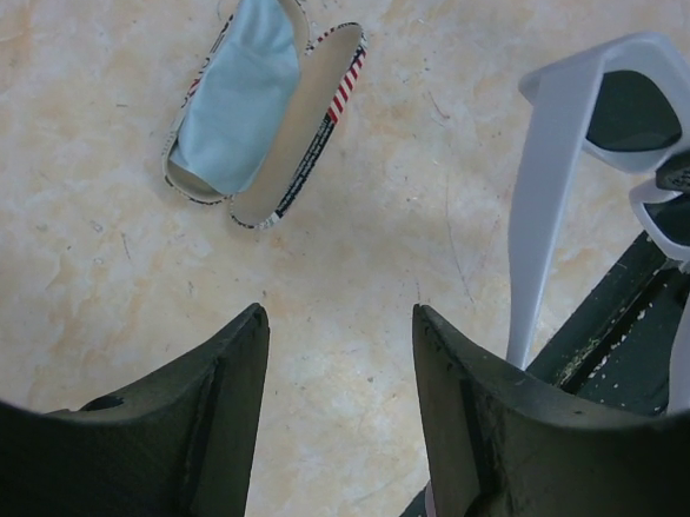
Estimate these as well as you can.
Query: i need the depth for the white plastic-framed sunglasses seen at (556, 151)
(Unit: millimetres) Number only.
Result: 131
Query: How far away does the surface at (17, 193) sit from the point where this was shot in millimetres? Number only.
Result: 326
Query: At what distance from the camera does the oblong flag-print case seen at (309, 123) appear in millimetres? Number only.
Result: 312
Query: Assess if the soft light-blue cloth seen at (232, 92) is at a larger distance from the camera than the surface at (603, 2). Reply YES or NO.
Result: NO
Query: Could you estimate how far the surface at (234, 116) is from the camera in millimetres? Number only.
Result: 310
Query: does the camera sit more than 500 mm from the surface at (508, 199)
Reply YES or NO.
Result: NO
